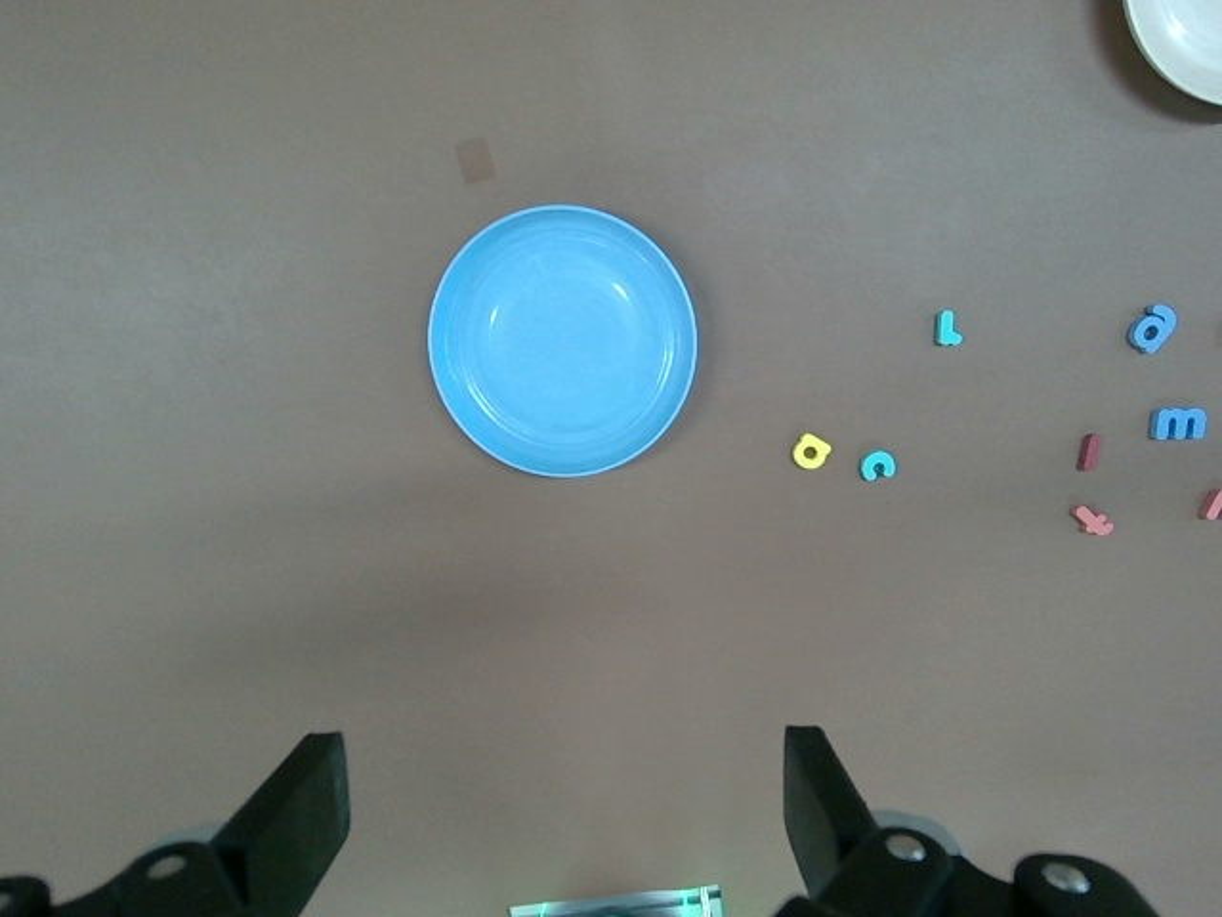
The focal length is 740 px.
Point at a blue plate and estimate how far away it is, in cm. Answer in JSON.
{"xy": [562, 325], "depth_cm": 55.8}
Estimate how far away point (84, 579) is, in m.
0.62
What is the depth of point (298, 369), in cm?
57.5
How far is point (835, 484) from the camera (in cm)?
58.5
